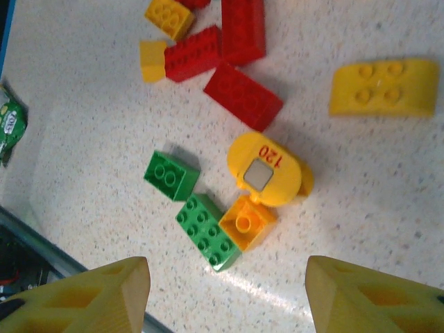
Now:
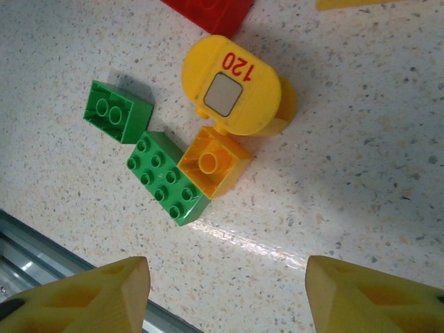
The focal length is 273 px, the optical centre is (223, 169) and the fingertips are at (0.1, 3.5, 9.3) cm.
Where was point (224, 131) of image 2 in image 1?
[257, 201]
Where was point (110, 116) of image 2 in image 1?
[166, 179]
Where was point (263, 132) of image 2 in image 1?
[287, 204]
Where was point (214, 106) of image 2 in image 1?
[251, 182]
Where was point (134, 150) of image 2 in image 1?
[183, 208]
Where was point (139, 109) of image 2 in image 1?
[189, 175]
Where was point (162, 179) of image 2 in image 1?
[205, 233]
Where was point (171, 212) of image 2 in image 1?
[211, 260]
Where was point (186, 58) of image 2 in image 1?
[231, 145]
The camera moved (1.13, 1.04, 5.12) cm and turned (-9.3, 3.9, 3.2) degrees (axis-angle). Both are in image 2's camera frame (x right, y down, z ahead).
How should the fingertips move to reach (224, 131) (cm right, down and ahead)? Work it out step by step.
Same point in image 1: (257, 201)
Lens distortion: small
With the camera's turn undone = (257, 201) rotated by (9.3, -3.9, -3.2) degrees = (239, 155)
Parallax in y = 155 − 131 = 24 px
Pixels from centre = 155 − 169 = -14 px
Depth = (focal length × move down − pixels from centre × move ahead) ÷ parallax = (273 × 1.04 − (-14) × 5.12) ÷ 24 = (283.92 − (-71.68)) ÷ 24 = 355.6 ÷ 24 = 14.8 cm
Right of the camera = (x − centre x) × depth ÷ focal length = (224 − 223) × 14.8 ÷ 273 = 0.1 cm
Down from the camera = (y − centre y) × depth ÷ focal length = (131 − 169) × 14.8 ÷ 273 = -2.1 cm
Offset = (right, down, depth) − fingertips = (0.1, -2.1, 14.8) − (0.1, 3.5, 9.3) = (0.0, -5.6, 5.5) cm
Between the fingers? no
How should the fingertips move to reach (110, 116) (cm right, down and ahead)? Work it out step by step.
Same point in image 1: (166, 179)
Lens distortion: small
With the camera's turn undone = (166, 179) rotated by (9.3, -3.9, -3.2) degrees = (145, 138)
Parallax in x = 145 − 110 = 35 px
Pixels from centre = 145 − 223 = -78 px
Depth = (focal length × move right − pixels from centre × move ahead) ÷ parallax = (273 × 1.13 − (-78) × 5.12) ÷ 35 = (308.49 − (-399.36)) ÷ 35 = 707.85 ÷ 35 = 20.2 cm
Right of the camera = (x − centre x) × depth ÷ focal length = (110 − 223) × 20.2 ÷ 273 = -8.4 cm
Down from the camera = (y − centre y) × depth ÷ focal length = (116 − 169) × 20.2 ÷ 273 = -3.9 cm
Offset = (right, down, depth) − fingertips = (-8.4, -3.9, 20.2) − (0.1, 3.5, 9.3) = (-8.5, -7.4, 10.9) cm
Between the fingers? no
